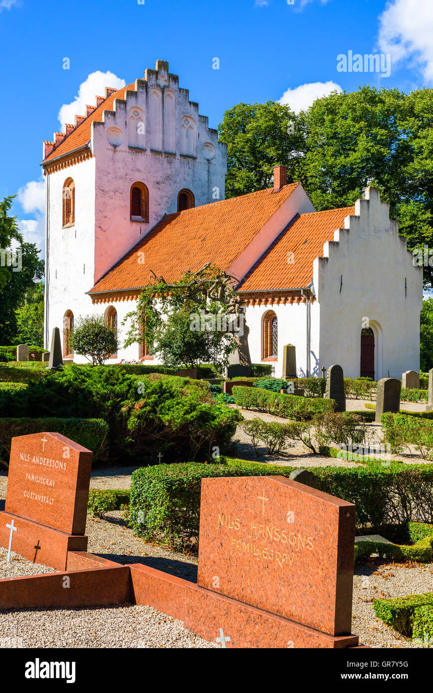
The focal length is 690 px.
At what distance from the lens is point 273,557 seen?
14.6 ft

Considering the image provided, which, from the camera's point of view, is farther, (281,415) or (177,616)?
(281,415)

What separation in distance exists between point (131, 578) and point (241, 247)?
22750 millimetres

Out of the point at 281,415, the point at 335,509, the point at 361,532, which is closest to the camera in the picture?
the point at 335,509

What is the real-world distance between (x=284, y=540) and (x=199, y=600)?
3.07 ft

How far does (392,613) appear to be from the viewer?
5363 millimetres

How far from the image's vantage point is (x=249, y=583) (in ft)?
15.1

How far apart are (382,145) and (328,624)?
34.9 metres

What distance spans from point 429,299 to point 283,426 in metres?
36.3

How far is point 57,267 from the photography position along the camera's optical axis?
37188 mm

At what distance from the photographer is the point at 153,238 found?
112 ft

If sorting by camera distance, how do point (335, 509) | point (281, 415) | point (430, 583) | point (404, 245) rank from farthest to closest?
point (404, 245) → point (281, 415) → point (430, 583) → point (335, 509)

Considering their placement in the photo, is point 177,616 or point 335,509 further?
point 177,616

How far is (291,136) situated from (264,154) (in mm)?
1889

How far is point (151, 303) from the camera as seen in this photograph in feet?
89.1

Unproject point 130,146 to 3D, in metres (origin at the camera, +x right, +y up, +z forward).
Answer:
(-4.27, 9.91, 34.06)

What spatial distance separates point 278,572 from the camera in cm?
443

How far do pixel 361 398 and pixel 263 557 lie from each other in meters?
19.5

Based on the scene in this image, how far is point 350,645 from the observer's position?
4.07 metres

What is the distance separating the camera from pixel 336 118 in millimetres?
37344

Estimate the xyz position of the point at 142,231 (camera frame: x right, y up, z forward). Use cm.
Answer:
(-377, 589, 3516)

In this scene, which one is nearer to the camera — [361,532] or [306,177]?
[361,532]

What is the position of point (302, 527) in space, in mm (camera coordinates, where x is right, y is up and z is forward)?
(533, -1120, 4254)
